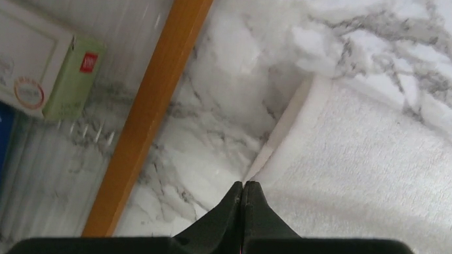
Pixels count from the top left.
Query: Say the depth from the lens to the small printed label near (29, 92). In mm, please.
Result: 159
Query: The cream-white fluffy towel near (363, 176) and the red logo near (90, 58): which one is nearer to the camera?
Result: red logo
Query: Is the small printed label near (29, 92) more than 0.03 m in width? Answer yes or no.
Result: no
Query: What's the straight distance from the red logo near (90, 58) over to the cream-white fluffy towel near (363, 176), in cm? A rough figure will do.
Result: 20
